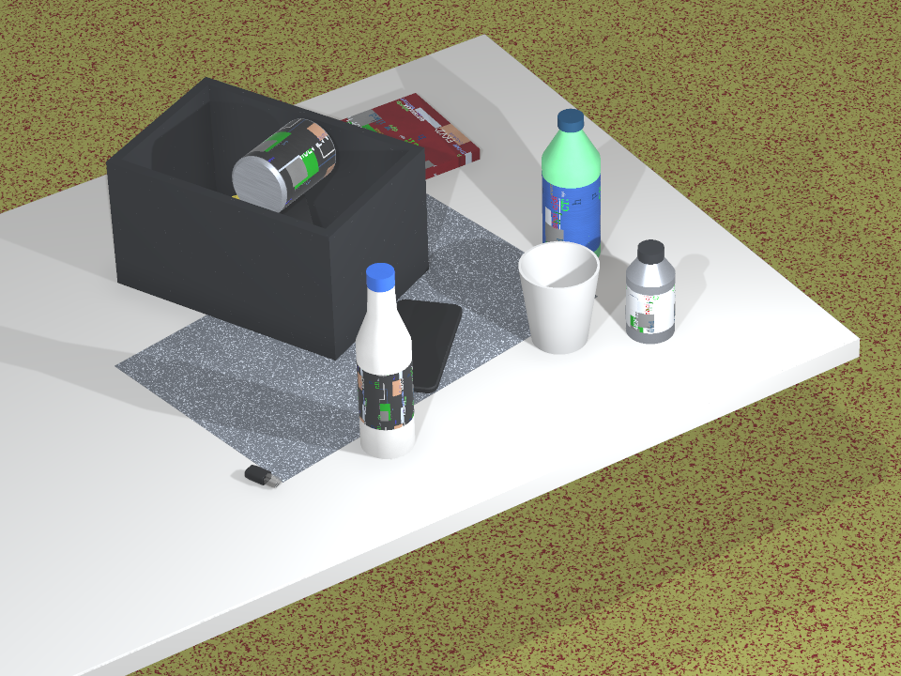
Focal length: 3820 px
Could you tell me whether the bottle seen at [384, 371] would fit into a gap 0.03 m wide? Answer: No
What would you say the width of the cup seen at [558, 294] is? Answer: 0.08 m
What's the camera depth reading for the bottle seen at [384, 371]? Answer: 4.07 m
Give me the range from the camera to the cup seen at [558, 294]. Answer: 4.22 m
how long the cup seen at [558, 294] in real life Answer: 0.13 m
